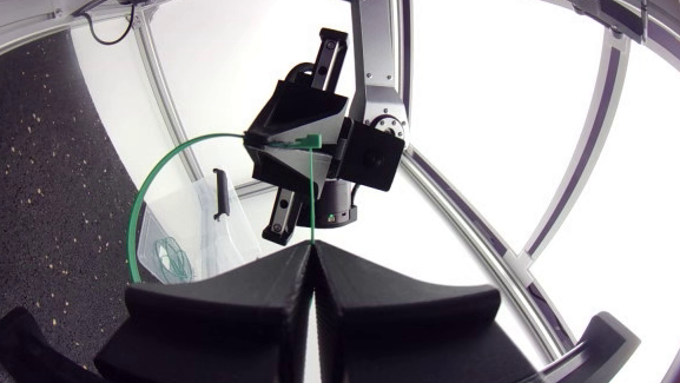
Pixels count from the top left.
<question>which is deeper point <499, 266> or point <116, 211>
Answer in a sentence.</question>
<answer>Between point <499, 266> and point <116, 211>, the more distant from the lens is point <499, 266>.</answer>
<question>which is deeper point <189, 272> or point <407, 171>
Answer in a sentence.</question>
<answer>Between point <189, 272> and point <407, 171>, the more distant from the lens is point <407, 171>.</answer>
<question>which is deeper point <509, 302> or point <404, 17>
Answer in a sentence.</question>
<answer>Between point <509, 302> and point <404, 17>, the more distant from the lens is point <404, 17>.</answer>
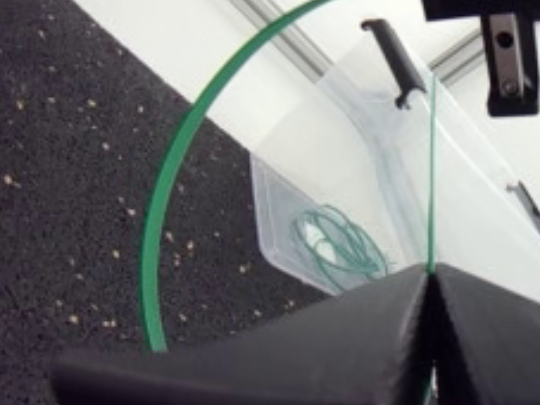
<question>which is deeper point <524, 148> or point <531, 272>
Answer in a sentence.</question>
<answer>Between point <524, 148> and point <531, 272>, the more distant from the lens is point <524, 148>.</answer>
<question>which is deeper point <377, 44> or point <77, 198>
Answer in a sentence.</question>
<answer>Between point <377, 44> and point <77, 198>, the more distant from the lens is point <377, 44>.</answer>
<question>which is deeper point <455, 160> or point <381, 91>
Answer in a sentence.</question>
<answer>Between point <455, 160> and point <381, 91>, the more distant from the lens is point <381, 91>.</answer>
